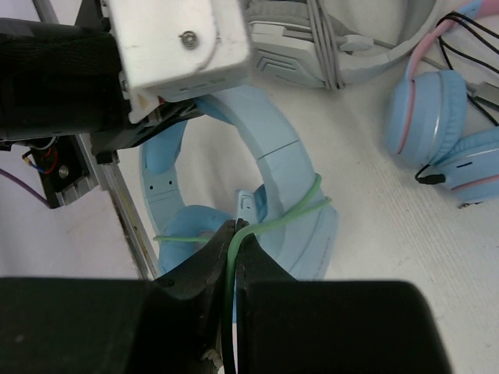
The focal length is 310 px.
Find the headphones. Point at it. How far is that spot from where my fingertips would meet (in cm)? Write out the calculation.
Where the fingertips would meet: at (236, 225), depth ≈ 14.9 cm
Headphones: at (426, 116), depth ≈ 24.9 cm
Ahead = object depth - fingertip depth = 24.9 - 14.9 = 10.0 cm
Right of the fingertips ≈ 15.2 cm
Down from the fingertips ≈ -7.8 cm
Distance = √(ahead² + right² + down²) = √(10.0² + 15.2² + (-7.8)²) = 19.8 cm
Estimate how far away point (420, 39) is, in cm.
28.1
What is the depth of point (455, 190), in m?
0.265
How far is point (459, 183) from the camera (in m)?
0.256
